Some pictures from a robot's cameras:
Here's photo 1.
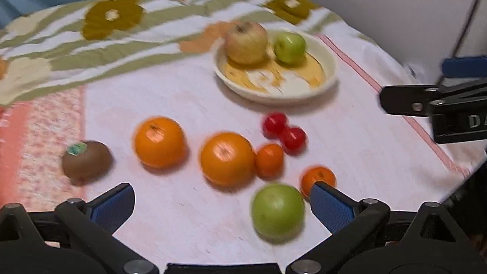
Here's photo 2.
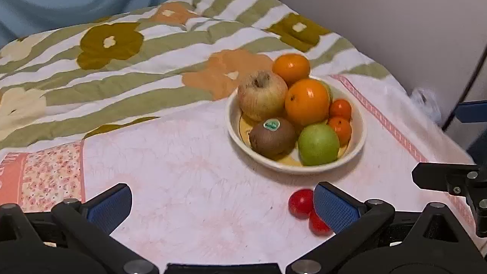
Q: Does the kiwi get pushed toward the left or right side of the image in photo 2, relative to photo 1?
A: right
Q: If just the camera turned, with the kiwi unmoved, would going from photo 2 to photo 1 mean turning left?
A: no
